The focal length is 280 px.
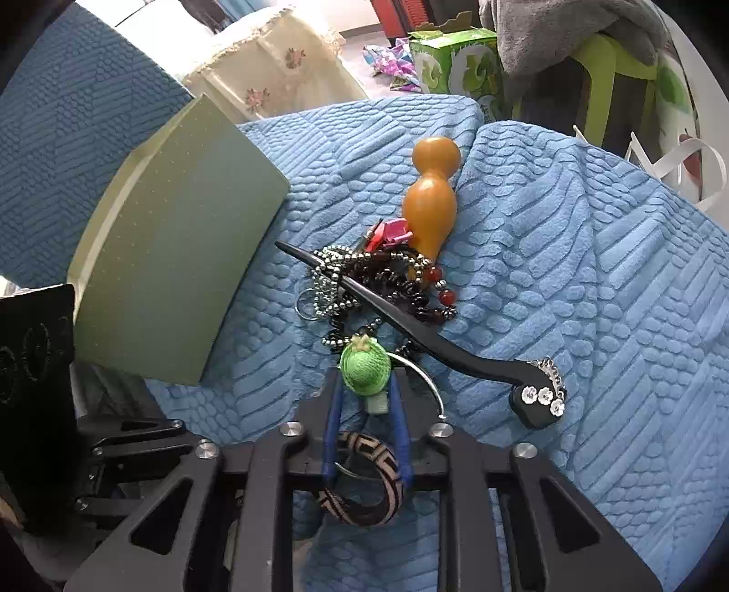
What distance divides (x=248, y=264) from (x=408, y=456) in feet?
0.578

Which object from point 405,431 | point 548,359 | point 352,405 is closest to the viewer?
point 405,431

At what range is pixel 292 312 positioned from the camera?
168 millimetres

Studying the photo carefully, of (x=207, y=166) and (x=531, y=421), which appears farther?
(x=207, y=166)

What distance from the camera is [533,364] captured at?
0.103m

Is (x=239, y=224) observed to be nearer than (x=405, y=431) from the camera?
No

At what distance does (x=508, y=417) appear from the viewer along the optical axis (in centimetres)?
10.6

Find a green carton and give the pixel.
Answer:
[455,59]

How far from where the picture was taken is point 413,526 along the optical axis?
102mm

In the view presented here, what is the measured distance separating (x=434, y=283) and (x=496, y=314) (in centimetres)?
3.4

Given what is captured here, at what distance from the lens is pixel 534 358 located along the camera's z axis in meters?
0.111

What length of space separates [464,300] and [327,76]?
655 millimetres

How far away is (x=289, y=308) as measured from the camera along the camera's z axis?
0.170 m

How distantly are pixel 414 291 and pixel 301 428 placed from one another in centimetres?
8.0

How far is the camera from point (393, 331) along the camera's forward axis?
5.47 inches

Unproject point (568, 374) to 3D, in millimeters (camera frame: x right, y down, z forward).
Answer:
(97, 33, 102)

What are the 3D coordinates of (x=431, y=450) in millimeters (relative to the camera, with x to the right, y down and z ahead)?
(21, 43, 73)

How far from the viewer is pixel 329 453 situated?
0.072 meters
